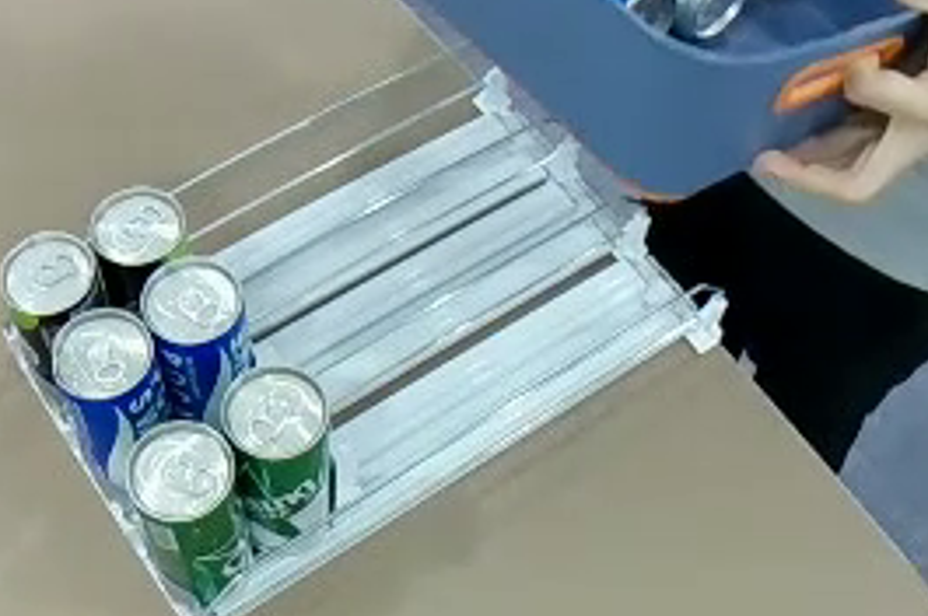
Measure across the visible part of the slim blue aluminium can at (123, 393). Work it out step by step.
Physical span ≈ 4.4 cm
Opposite edges: (77, 413), (158, 379)
Span in the image = sqrt((158 - 77)^2 + (413 - 379)^2) = 88 px
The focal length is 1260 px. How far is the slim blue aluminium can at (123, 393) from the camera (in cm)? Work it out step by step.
Distance from the camera = focal length * physical span / span in the image = 1260 * 4.4 / 88 = 63.0 cm
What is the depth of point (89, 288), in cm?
63.4
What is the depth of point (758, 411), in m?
0.775
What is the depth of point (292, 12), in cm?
88.3
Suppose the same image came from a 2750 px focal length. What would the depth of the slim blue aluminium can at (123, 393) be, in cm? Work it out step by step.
Distance from the camera = focal length * physical span / span in the image = 2750 * 4.4 / 88 = 137.5 cm
